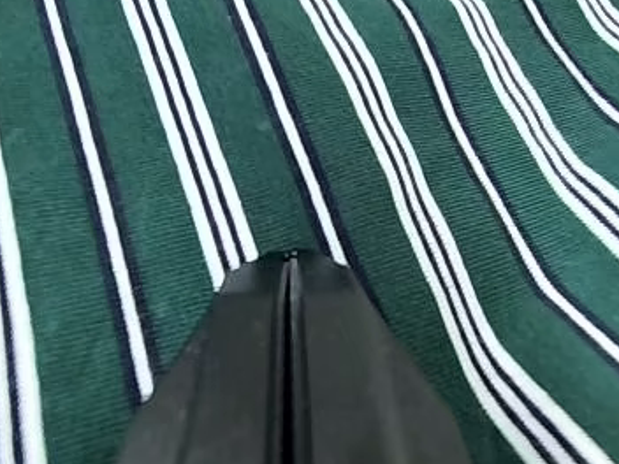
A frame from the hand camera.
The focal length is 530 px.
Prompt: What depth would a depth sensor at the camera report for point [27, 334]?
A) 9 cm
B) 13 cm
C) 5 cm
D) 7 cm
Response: A

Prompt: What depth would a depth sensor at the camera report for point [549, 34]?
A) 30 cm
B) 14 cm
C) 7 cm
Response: B

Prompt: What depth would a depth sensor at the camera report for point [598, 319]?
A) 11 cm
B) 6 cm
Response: A

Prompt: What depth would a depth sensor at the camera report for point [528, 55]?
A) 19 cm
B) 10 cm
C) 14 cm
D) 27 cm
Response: C

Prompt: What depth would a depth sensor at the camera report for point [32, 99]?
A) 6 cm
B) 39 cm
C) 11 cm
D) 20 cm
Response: C

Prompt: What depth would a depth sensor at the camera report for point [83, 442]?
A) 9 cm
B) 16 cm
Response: A

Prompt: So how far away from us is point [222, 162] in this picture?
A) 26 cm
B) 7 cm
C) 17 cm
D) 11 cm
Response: D

